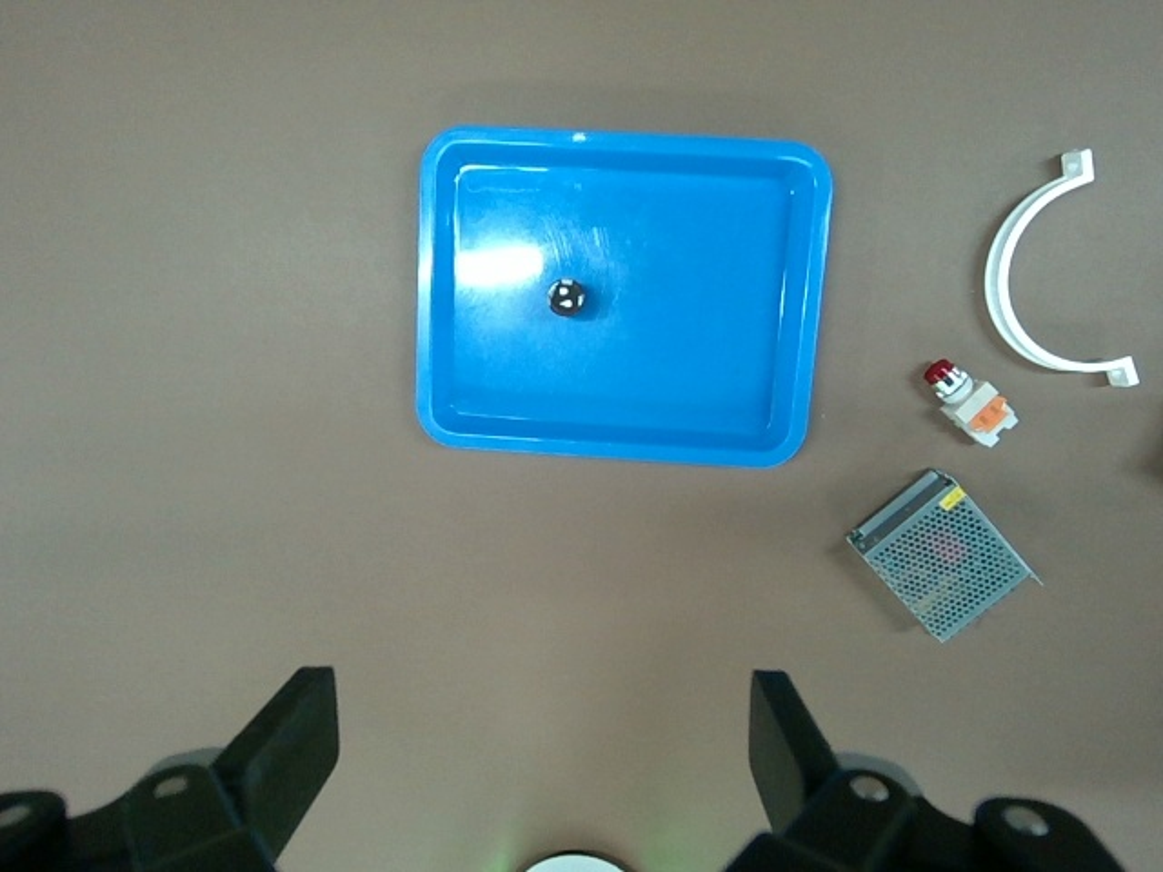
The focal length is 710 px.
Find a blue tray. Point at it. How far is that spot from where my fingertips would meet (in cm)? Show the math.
Where the fingertips would meet: pixel (543, 710), depth ≈ 16.4 cm
Blue tray: pixel (693, 237), depth ≈ 59.7 cm
Forward = object depth - fingertip depth = 59.7 - 16.4 = 43.3 cm
Right of the fingertips ≈ 10.0 cm
Down from the fingertips ≈ -23.8 cm
Straight-line distance = √(forward² + right² + down²) = √(43.3² + 10.0² + (-23.8)²) = 50.4 cm
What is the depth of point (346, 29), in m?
0.58
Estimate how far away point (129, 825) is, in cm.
9.6
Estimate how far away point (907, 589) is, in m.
0.60
